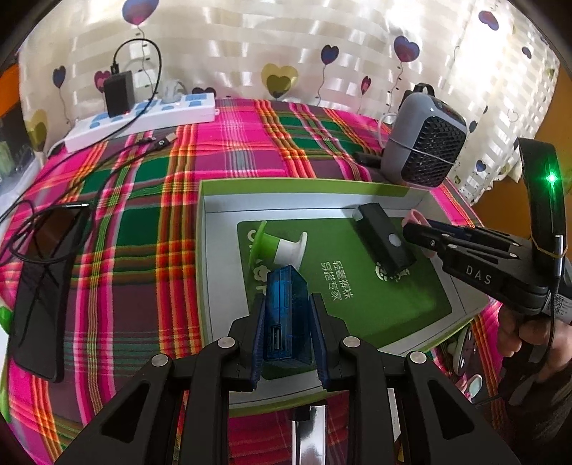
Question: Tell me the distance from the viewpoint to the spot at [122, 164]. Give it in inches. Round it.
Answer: Roughly 8 inches.

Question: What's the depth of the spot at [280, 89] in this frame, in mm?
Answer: Roughly 349 millimeters.

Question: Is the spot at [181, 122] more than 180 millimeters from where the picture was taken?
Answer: Yes.

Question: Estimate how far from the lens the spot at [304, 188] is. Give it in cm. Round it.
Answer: Roughly 17 centimeters.

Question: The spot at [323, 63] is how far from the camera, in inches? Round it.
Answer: Roughly 12 inches.

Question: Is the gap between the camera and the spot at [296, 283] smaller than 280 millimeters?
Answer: Yes.

